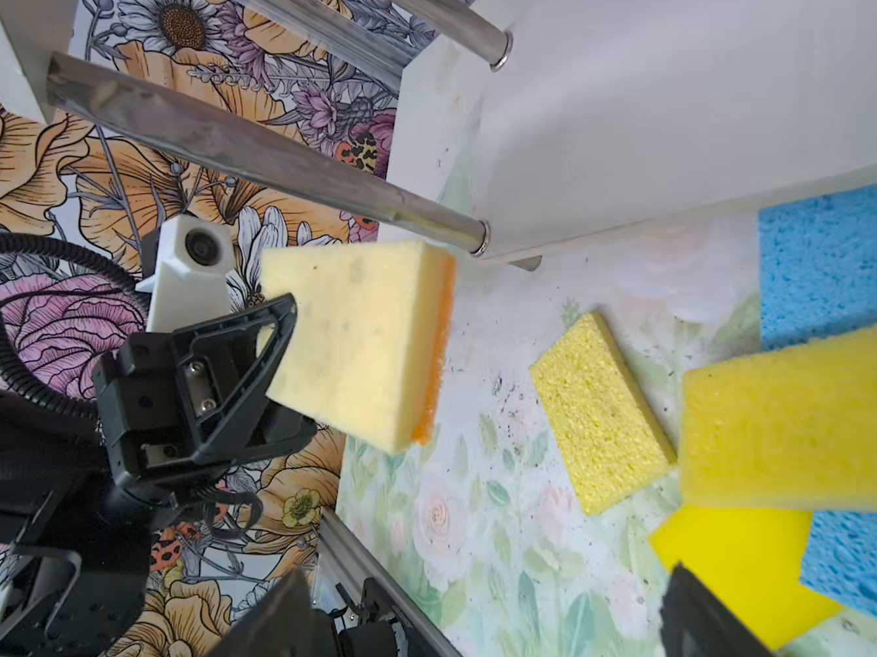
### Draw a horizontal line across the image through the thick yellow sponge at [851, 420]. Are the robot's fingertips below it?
Yes.

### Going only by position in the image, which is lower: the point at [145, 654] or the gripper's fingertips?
In the image, the point at [145, 654] appears lower than the gripper's fingertips.

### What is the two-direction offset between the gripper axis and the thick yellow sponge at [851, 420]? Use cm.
Shift 14.6 centimetres to the right and 2.1 centimetres down.

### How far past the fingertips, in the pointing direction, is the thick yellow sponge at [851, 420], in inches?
3.3 inches in the pointing direction.

